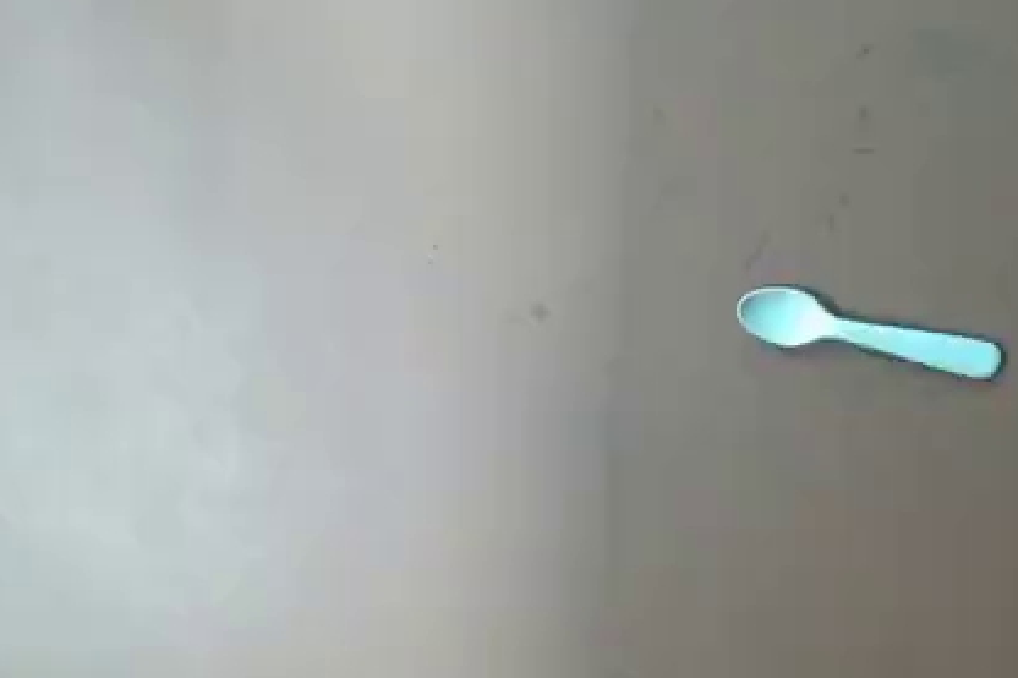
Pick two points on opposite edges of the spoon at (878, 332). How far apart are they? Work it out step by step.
Real size ≈ 15.7 cm
Edges: (737, 308), (1002, 353)
Apparent size = √((1002 - 737)² + (353 - 308)²) = 269 px
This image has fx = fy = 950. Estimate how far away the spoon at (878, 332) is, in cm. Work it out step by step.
Distance from the camera = focal length · real size / apparent size = 950 · 15.7 / 269 = 55.4 cm
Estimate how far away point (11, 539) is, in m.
0.630
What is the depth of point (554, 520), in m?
0.597
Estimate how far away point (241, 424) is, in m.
0.601
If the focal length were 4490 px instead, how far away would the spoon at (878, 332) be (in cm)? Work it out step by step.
Distance from the camera = focal length · real size / apparent size = 4490 · 15.7 / 269 = 262.1 cm
